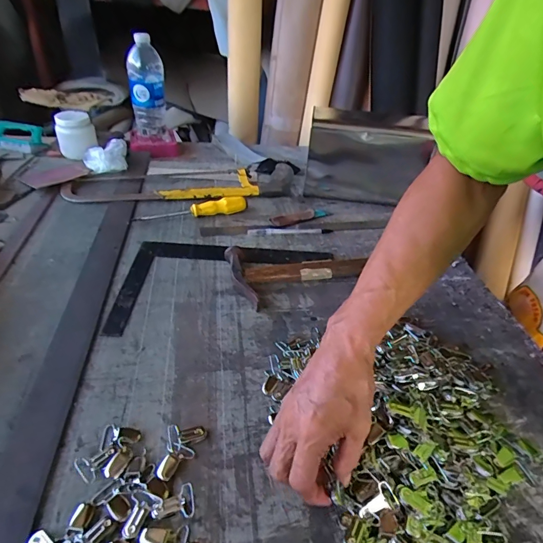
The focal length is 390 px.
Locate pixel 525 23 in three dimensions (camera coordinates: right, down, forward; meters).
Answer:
(0.177, -0.173, 0.273)

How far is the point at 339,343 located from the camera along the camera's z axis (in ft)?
1.108

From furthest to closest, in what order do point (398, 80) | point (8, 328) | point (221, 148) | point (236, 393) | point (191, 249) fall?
point (398, 80) > point (221, 148) > point (191, 249) > point (8, 328) > point (236, 393)

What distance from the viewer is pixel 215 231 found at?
2.277 feet

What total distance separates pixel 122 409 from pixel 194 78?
203.1 cm

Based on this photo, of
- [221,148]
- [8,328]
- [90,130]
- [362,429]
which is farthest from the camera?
[221,148]

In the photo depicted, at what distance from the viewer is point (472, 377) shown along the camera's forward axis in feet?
1.464

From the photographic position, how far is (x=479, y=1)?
1.380 meters

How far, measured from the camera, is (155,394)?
16.46 inches

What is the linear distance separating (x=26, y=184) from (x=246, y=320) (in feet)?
1.860

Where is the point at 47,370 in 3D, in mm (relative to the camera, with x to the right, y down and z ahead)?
(-247, 109, 432)

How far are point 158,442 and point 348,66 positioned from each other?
1463 millimetres

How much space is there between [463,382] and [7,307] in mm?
560

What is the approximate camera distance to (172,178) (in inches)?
32.79

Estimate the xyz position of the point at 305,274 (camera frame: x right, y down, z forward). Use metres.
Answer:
(0.051, 0.005, 0.584)

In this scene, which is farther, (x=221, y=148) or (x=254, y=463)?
(x=221, y=148)

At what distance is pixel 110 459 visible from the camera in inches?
13.86

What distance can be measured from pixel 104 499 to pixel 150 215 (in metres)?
0.475

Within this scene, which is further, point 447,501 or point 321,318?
point 321,318

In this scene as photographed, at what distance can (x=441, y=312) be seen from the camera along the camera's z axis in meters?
0.568

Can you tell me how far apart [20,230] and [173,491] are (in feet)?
1.711

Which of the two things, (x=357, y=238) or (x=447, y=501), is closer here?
(x=447, y=501)

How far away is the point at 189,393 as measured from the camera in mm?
423
